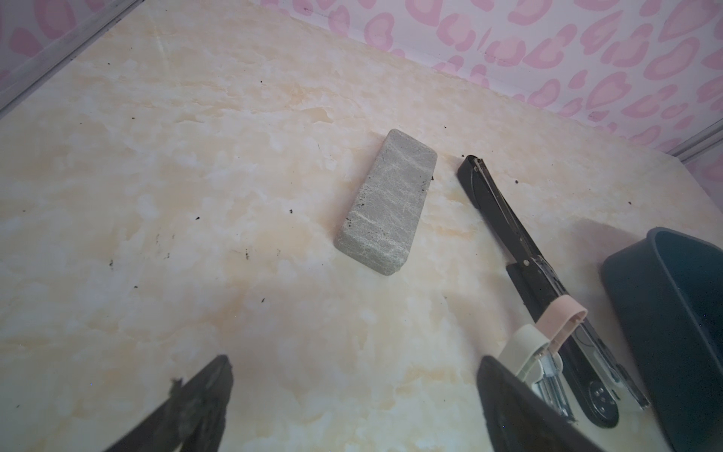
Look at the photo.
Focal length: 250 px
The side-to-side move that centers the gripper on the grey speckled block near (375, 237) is 2.3 centimetres to the right.
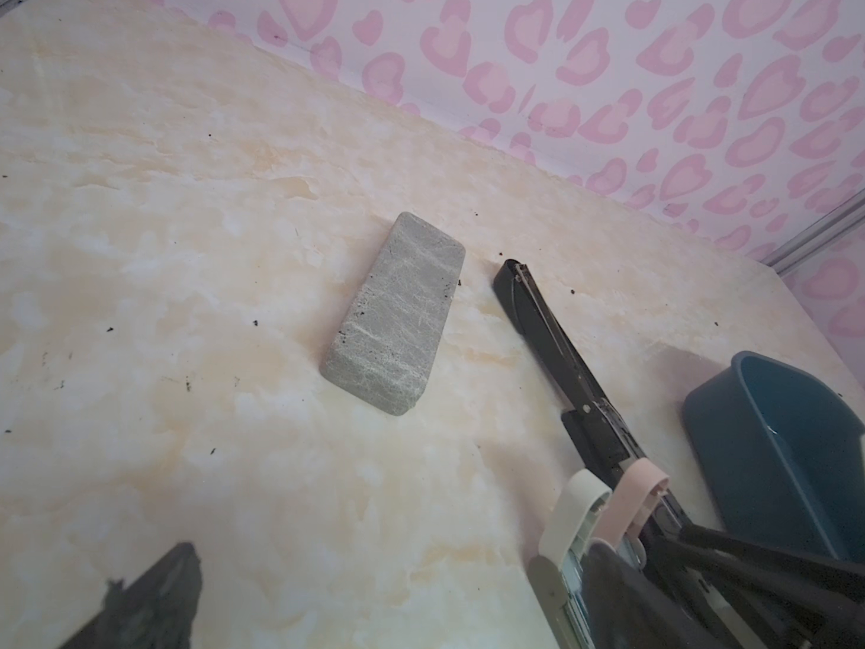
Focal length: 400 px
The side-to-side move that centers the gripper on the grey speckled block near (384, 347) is 0.1 centimetres to the right.
